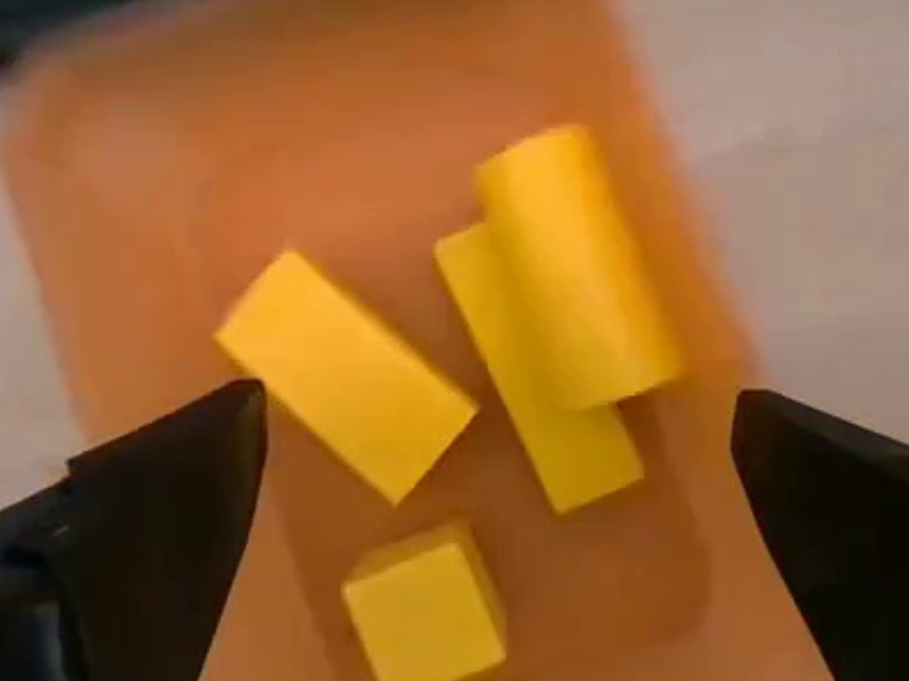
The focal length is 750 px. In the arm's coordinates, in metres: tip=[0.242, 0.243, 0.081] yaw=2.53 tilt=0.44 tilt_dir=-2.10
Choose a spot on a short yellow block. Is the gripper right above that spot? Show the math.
Short yellow block: at (599, 327)
Going straight down, the gripper lands at: (491, 404)
Gap right in the picture ≈ 0.021 m
Gap up in the picture ≈ 0.017 m
Picture right, in the arm's axes = (cos(yaw), sin(yaw)) = (cos(2.53), sin(2.53)) = (-0.819, 0.574)
Picture up, in the arm's axes = (-sin(yaw), cos(yaw)) = (-0.574, -0.819)
Move = gap right · picture right + gap up · picture up = 0.021 · (-0.819, 0.574) + 0.017 · (-0.574, -0.819) = (-0.027, -0.002) m
Target = tip + move = (0.242, 0.243) + (-0.027, -0.002) = (0.215, 0.241) m
Distance to move = √((-0.027)² + (-0.002)²) = 0.027 m
Lined up (within 0.02 m)? 0.027 ≥ 0.02, so no
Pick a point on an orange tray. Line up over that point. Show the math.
Orange tray: at (277, 113)
Going straight down, the gripper lands at: (491, 404)
Gap right in the picture ≈ -0.060 m
Gap up in the picture ≈ 0.082 m
Picture right, in the arm's axes = (cos(yaw), sin(yaw)) = (cos(2.53), sin(2.53)) = (-0.819, 0.574)
Picture up, in the arm's axes = (-sin(yaw), cos(yaw)) = (-0.574, -0.819)
Move = gap right · picture right + gap up · picture up = -0.060 · (-0.819, 0.574) + 0.082 · (-0.574, -0.819) = (0.002, -0.102) m
Target = tip + move = (0.242, 0.243) + (0.002, -0.102) = (0.244, 0.141) m
Distance to move = √(0.002² + (-0.102)²) = 0.102 m
Already lined up (within 0.02 m)? 0.102 ≥ 0.02, so no
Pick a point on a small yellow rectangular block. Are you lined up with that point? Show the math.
Small yellow rectangular block: at (419, 594)
Going straight down, the gripper lands at: (491, 404)
Gap right in the picture ≈ -0.017 m
Gap up in the picture ≈ -0.041 m
Picture right, in the arm's axes = (cos(yaw), sin(yaw)) = (cos(2.53), sin(2.53)) = (-0.819, 0.574)
Picture up, in the arm's axes = (-sin(yaw), cos(yaw)) = (-0.574, -0.819)
Move = gap right · picture right + gap up · picture up = -0.017 · (-0.819, 0.574) + (-0.041) · (-0.574, -0.819) = (0.037, 0.024) m
Target = tip + move = (0.242, 0.243) + (0.037, 0.024) = (0.279, 0.267) m
Distance to move = √(0.037² + 0.024²) = 0.044 m
Lined up (within 0.02 m)? 0.044 ≥ 0.02, so no
